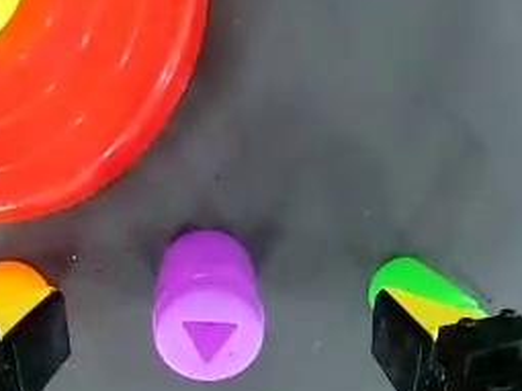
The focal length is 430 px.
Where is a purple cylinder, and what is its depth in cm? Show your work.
Pixel: (209, 320)
Opposite edges: (154, 306), (261, 306)
Size in pixels = 261 - 154 = 107 px
Physical size ≈ 2.9 cm
Distance = focal length × physical size / size in pixels = 430 × 2.9 / 107 = 11.7 cm
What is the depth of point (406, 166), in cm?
16.7
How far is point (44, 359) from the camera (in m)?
0.090
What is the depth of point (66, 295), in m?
0.156
